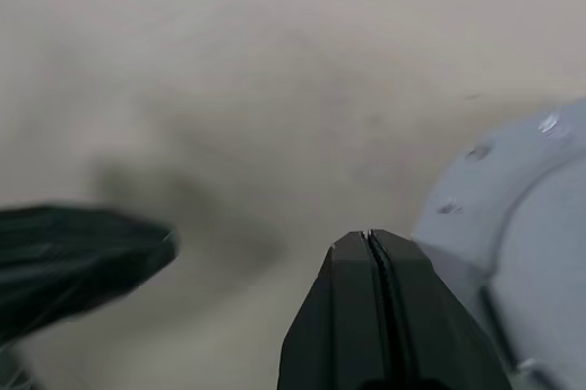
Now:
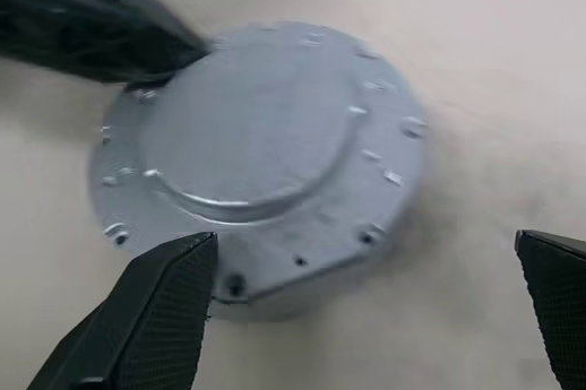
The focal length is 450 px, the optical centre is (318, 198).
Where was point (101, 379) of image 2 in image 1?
on the gripper
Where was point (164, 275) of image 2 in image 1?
on the gripper
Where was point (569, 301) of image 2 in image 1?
on the gripper
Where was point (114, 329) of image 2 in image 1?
on the gripper
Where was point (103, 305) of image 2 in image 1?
on the gripper
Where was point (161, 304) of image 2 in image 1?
on the gripper
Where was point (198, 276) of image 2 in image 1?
on the gripper
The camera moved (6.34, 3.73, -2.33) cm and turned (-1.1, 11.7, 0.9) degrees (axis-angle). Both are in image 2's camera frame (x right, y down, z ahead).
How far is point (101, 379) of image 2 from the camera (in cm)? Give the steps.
Match in image 1: it moves with the camera, so can't triangulate
Estimated depth ≈ 5.4 cm
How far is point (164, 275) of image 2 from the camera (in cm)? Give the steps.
Match in image 1: it moves with the camera, so can't triangulate
Estimated depth ≈ 7.2 cm
